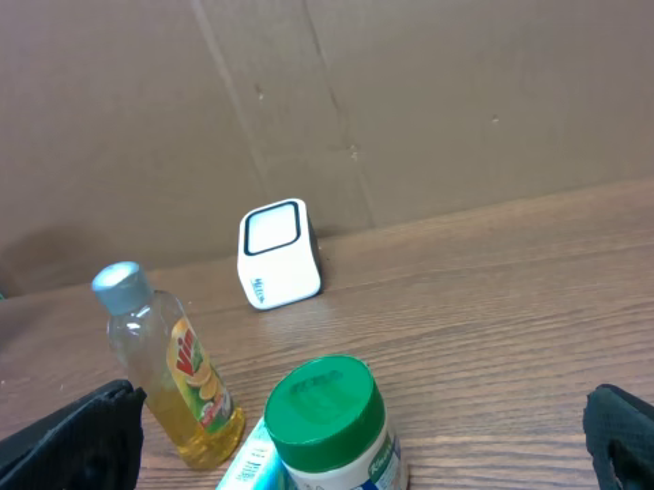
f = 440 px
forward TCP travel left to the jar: 10.5 cm
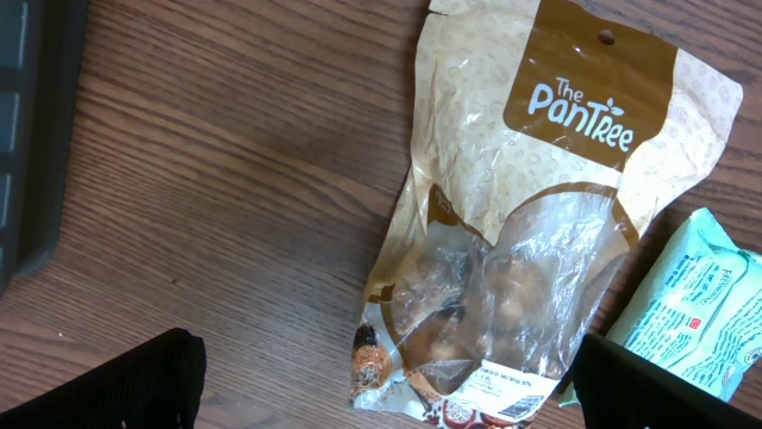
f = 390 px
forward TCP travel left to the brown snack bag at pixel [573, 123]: 9.0 cm
